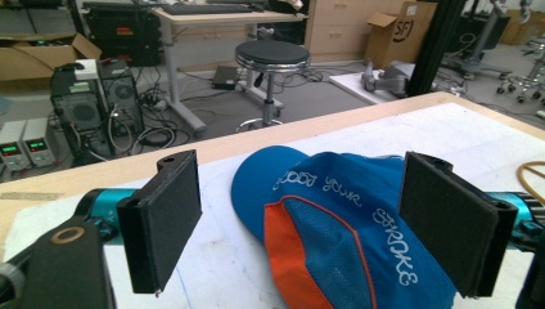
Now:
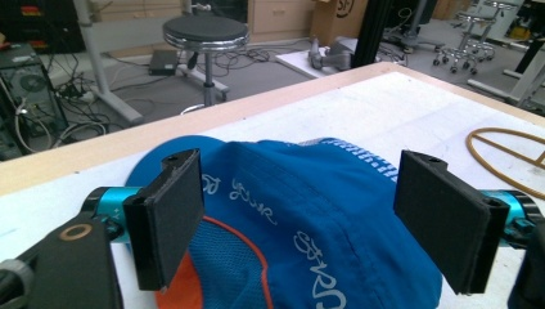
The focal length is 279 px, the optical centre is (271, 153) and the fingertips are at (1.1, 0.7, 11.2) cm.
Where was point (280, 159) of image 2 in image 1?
[365, 165]
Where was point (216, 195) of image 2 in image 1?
[313, 187]
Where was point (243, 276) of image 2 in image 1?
[337, 236]
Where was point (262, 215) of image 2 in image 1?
[350, 200]
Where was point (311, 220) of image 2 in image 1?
[388, 202]
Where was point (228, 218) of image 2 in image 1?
[322, 202]
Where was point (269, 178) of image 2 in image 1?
[358, 176]
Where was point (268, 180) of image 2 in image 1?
[357, 177]
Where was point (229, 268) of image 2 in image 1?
[326, 231]
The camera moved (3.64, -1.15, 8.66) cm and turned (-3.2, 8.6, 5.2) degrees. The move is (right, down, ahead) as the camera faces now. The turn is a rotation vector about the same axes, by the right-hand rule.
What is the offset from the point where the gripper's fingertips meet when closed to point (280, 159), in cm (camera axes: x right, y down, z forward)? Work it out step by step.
Same point in image 1: (365, 165)
Lens distortion: small
With the camera's turn undone = (365, 165) rotated by (3.2, -8.6, -5.2) degrees = (320, 143)
Disparity in x = 320 - 280 = 40 px
Pixels from centre = 320 - 271 = 49 px
Depth = (focal length · move right - pixels from centre · move ahead) / disparity = (279 · 3.64 - 49 · 8.66) / 40 = (1015.56 - 424.34) / 40 = 591.22 / 40 = 14.8 cm
Right of the camera = (x - centre x) · depth / focal length = (280 - 271) · 14.8 / 279 = 0.5 cm
Down from the camera = (y - centre y) · depth / focal length = (159 - 153) · 14.8 / 279 = 0.3 cm
From the fingertips = (right, down, depth) - fingertips = (0.5, 0.3, 14.8) - (1.1, 0.7, 11.2) = (-0.6, -0.4, 3.6) cm
Between the fingers? no
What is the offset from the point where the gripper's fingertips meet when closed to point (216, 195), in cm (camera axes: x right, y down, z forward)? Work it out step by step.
Same point in image 1: (313, 187)
Lens distortion: small
With the camera's turn undone = (313, 187) rotated by (3.2, -8.6, -5.2) degrees = (273, 169)
Disparity in x = 273 - 216 = 57 px
Pixels from centre = 273 - 271 = 2 px
Depth = (focal length · move right - pixels from centre · move ahead) / disparity = (279 · 3.64 - 2 · 8.66) / 57 = (1015.56 - 17.32) / 57 = 998.24 / 57 = 17.5 cm
Right of the camera = (x - centre x) · depth / focal length = (216 - 271) · 17.5 / 279 = -3.4 cm
Down from the camera = (y - centre y) · depth / focal length = (195 - 153) · 17.5 / 279 = 2.6 cm
From the fingertips = (right, down, depth) - fingertips = (-3.4, 2.6, 17.5) - (1.1, 0.7, 11.2) = (-4.5, 1.9, 6.3) cm
Between the fingers? no
